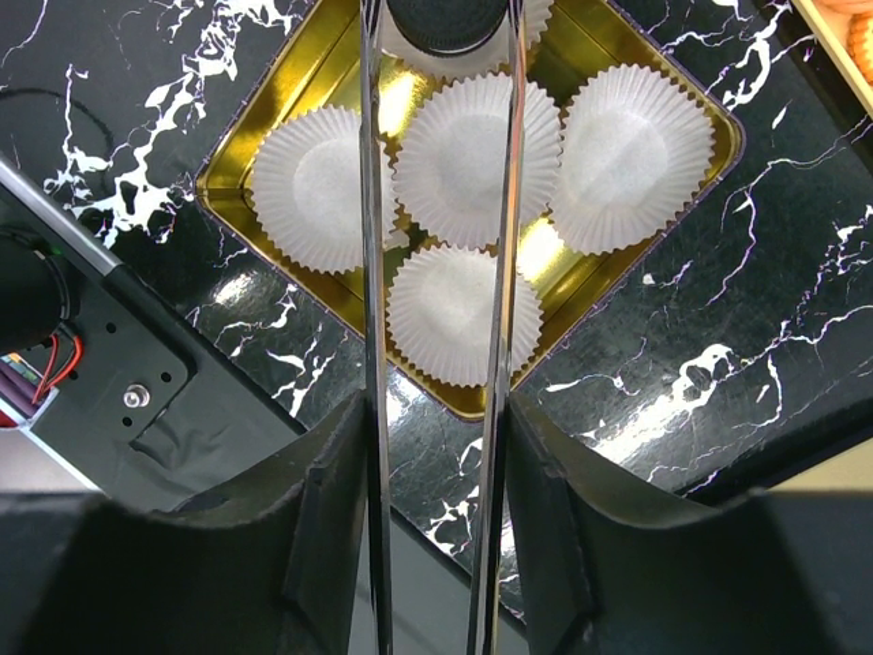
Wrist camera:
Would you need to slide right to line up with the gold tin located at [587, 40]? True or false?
True.
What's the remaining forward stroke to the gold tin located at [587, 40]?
18.5 cm.
